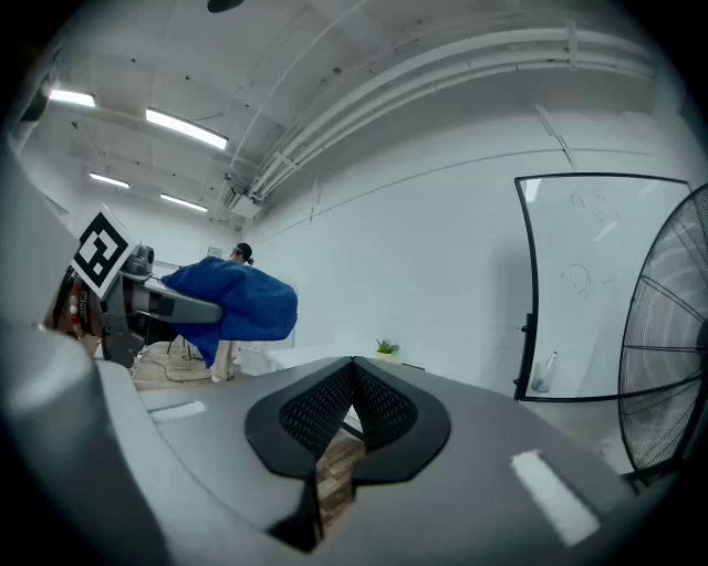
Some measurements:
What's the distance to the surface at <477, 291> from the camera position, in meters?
0.798
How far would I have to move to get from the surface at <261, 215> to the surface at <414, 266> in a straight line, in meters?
4.031
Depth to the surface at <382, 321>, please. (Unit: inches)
45.4
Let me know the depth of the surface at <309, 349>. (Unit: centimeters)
120.7
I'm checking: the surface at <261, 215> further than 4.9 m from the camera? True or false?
false
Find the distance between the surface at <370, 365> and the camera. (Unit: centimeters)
9.4
